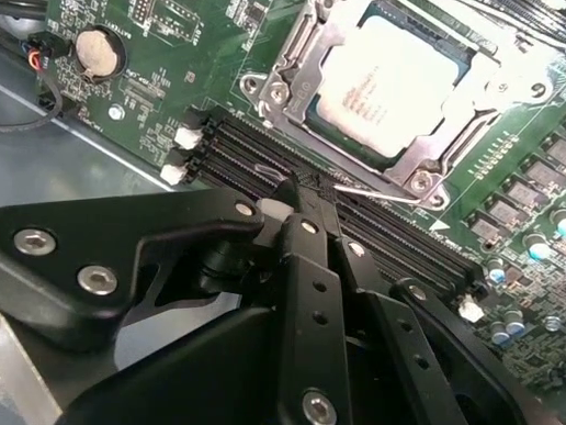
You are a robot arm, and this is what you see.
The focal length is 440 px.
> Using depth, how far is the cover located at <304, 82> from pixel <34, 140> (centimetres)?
12.6 cm
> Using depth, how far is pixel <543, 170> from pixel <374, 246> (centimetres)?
7.6 cm
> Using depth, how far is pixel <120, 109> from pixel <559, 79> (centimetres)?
18.3 cm
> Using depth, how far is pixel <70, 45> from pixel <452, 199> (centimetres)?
18.4 cm
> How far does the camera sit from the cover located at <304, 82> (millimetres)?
172 mm
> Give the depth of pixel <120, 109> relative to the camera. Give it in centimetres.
20.5 cm
